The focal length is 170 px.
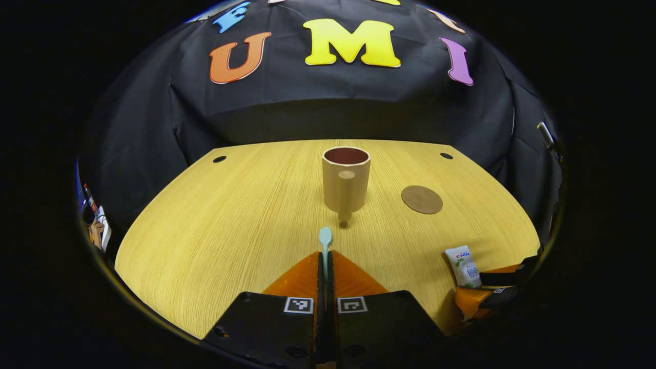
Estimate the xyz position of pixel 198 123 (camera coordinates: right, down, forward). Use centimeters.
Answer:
(-54.6, -32.1, 48.3)

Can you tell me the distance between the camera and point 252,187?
33.4 centimetres

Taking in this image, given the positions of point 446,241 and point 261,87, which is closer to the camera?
point 446,241

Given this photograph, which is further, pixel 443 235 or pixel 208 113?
pixel 208 113

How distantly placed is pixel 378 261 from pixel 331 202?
0.415 feet

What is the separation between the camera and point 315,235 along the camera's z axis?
9.15 inches

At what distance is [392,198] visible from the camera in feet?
0.969

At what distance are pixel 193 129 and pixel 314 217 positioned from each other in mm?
707

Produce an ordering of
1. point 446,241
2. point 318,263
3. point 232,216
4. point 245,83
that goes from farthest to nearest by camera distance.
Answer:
1. point 245,83
2. point 232,216
3. point 446,241
4. point 318,263

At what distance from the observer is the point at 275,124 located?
53.5cm

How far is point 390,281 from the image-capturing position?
0.164 metres

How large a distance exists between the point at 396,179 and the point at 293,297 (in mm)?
342

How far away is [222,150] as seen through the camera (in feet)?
1.770

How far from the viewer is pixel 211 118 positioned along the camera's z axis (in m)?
0.484

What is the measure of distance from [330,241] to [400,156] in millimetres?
402

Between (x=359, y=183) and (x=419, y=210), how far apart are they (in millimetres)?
136

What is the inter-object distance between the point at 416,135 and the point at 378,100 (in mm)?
220

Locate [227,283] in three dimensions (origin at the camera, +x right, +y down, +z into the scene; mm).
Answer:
(-132, 142, 153)

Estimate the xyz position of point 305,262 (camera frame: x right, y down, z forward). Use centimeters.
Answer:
(-1.8, 6.8, 12.2)

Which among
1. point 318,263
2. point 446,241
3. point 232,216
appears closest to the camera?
point 318,263

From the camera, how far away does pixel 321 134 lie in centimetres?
56.2

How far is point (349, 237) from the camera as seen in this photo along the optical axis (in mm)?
228
